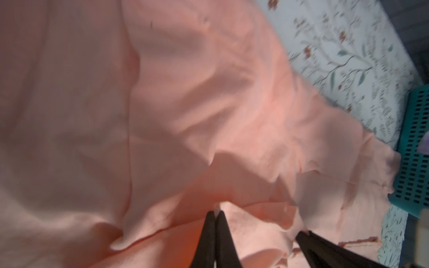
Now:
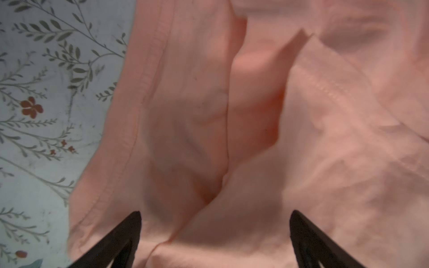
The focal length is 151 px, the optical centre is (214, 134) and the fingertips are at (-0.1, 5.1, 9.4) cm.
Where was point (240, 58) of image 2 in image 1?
[140, 88]
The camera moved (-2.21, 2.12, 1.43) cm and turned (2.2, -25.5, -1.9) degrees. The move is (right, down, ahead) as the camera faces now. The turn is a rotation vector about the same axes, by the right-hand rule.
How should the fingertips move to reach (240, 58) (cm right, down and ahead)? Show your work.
Same point in image 1: (140, 88)
Lens distortion: small
With the camera's turn undone = (140, 88) rotated by (-2.2, 25.5, 1.9) degrees = (214, 97)
Parallax in y = 97 − 58 = 39 px
Pixels from centre = 97 − 134 = -37 px
Depth = (focal length × move down − pixels from centre × move ahead) / parallax = (151 × 2.12 − (-37) × 1.43) / 39 = (320.12 − (-52.91)) / 39 = 373.03 / 39 = 9.6 cm
Right of the camera ≈ 1.7 cm
Down from the camera ≈ -4.5 cm
From the fingertips = (right, down, depth) − fingertips = (1.7, -4.5, 9.6) − (-0.1, 5.1, 9.4) = (1.8, -9.6, 0.2) cm
Between the fingers? no
